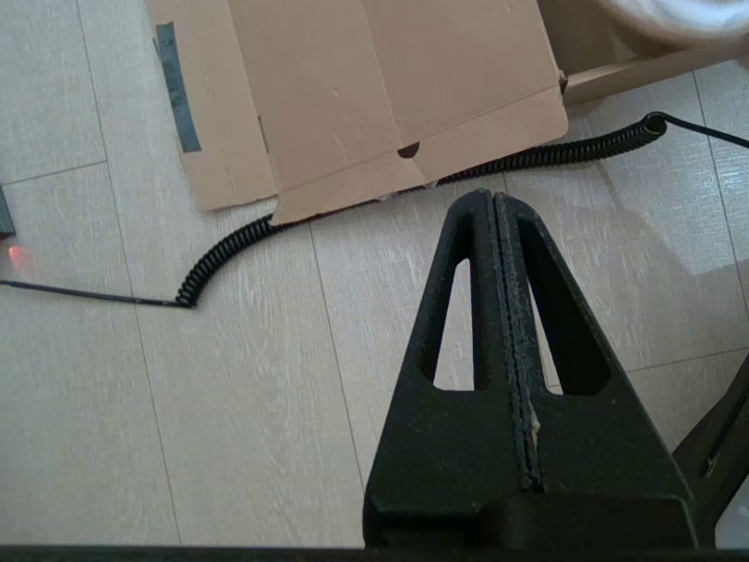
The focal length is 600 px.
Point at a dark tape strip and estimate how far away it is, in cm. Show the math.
Pixel: (165, 33)
Edges: (162, 24), (191, 152)
Size in the image = sqrt((191 - 162)^2 + (152 - 24)^2) = 131 px
True size: about 14.8 cm
Depth = focal length * true size / size in the image = 600 * 14.8 / 131 = 67.8 cm
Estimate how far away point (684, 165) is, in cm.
61.5
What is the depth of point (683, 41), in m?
0.485
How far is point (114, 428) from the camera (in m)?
0.676
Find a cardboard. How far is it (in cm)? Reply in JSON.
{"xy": [362, 75], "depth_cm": 60.3}
